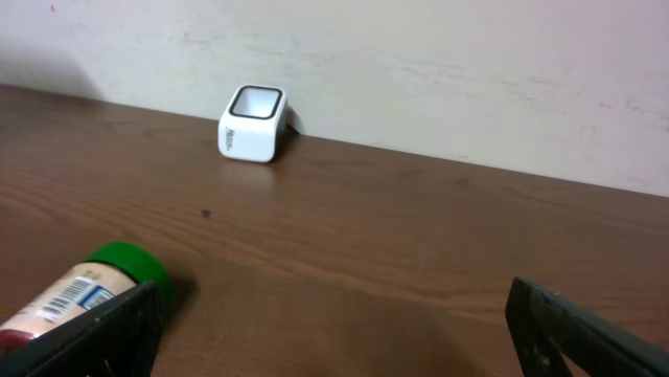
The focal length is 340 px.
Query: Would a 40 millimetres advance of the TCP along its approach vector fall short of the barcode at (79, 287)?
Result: yep
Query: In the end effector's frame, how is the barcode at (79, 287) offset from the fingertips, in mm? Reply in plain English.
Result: In the end effector's own frame, reaching the barcode at (79, 287) takes a move of 160 millimetres to the left, 75 millimetres down and 94 millimetres forward.
